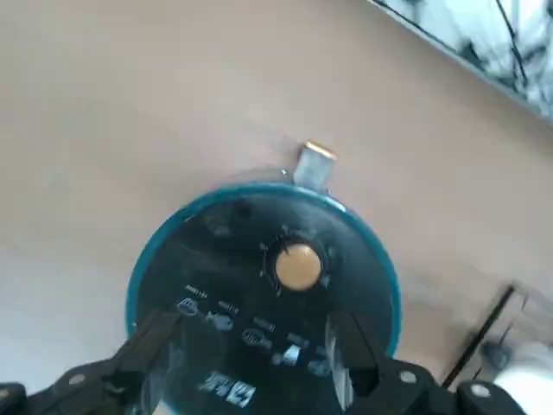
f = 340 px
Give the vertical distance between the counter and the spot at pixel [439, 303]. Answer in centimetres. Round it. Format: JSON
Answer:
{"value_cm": 0}
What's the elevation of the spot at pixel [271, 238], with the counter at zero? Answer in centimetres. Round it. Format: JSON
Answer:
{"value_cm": 26}
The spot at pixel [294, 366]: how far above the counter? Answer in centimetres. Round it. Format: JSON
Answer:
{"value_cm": 26}
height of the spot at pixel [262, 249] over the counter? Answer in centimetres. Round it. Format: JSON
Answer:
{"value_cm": 26}
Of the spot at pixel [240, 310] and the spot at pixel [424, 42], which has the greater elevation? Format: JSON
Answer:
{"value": "spot at pixel [240, 310]"}
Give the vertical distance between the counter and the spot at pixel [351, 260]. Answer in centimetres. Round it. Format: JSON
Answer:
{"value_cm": 26}
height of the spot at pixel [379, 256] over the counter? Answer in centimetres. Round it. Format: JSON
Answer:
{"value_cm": 26}
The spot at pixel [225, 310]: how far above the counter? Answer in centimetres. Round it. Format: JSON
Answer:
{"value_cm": 26}
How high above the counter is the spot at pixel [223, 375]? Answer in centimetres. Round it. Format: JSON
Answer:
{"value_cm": 26}
